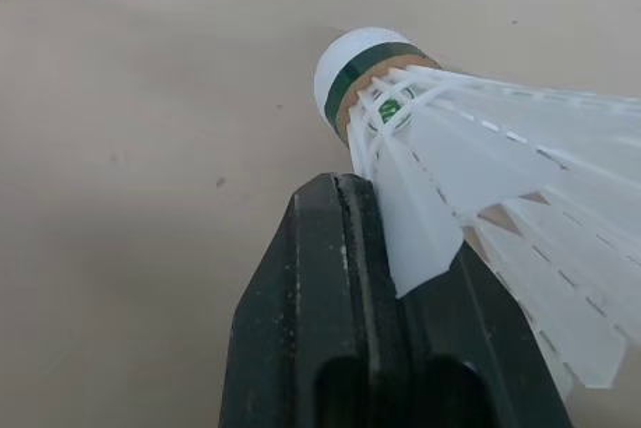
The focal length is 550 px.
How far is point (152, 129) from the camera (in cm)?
12.7
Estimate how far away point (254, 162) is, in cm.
11.7
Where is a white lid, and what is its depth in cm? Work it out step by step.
Pixel: (356, 41)
Endpoints: (314, 91), (386, 29)
Apparent size = sqrt((386 - 314)^2 + (91 - 29)^2) = 95 px
Actual size ≈ 2.0 cm
Distance = focal length * actual size / apparent size = 550 * 2.0 / 95 = 11.6 cm
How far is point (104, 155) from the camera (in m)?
0.12
